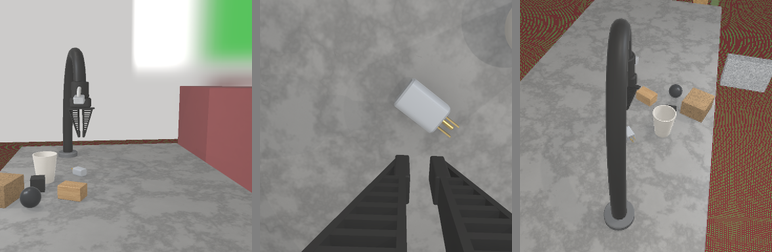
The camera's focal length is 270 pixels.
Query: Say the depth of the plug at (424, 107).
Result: 25.3 centimeters
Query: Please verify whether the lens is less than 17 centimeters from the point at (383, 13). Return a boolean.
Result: false
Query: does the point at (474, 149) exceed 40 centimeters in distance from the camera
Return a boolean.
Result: false
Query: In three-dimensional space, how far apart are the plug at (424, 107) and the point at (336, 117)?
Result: 9.7 centimeters
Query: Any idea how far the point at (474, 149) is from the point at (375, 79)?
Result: 12.9 centimeters
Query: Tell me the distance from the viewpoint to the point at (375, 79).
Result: 27.8 centimeters
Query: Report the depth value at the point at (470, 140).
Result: 28.7 centimeters
